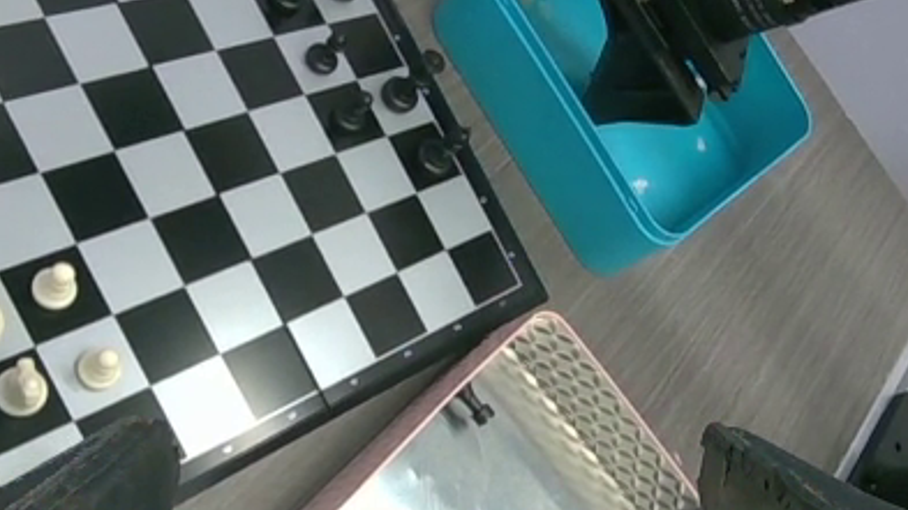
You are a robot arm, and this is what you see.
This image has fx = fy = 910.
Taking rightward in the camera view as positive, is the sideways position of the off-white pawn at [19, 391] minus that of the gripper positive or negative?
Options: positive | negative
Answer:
negative
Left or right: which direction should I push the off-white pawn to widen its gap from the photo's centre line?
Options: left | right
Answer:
left
